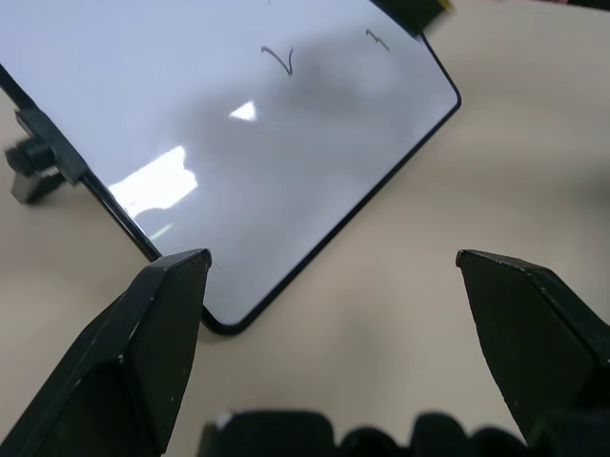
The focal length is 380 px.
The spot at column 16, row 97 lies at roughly 151 mm from the camera.
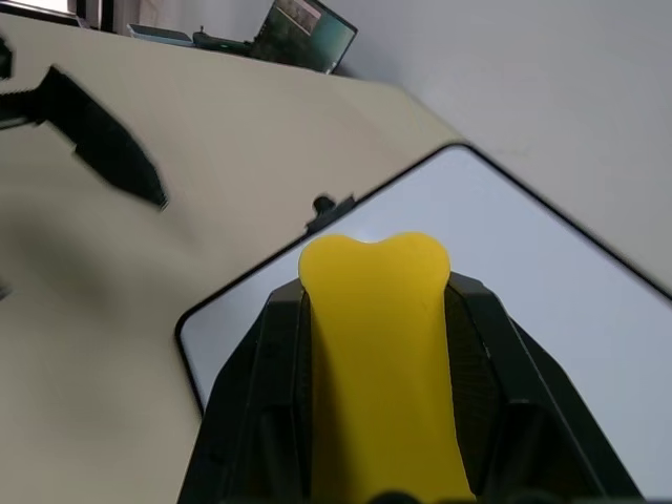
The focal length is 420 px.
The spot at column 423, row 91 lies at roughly 782 mm from the camera.
